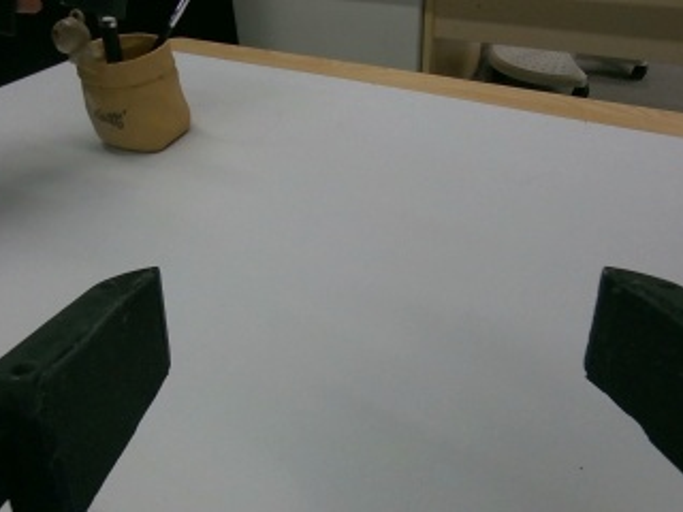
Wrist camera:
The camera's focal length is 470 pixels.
Tell me how far into the scene the spot at pixel [124, 483] sits, measured from the camera.
=> Approx. 18.7cm
From the camera, how far is the spot at pixel [274, 186]?
=> Approx. 34.3cm
What distance separates the spot at pixel [257, 344] from the camera?
=> Approx. 23.5cm
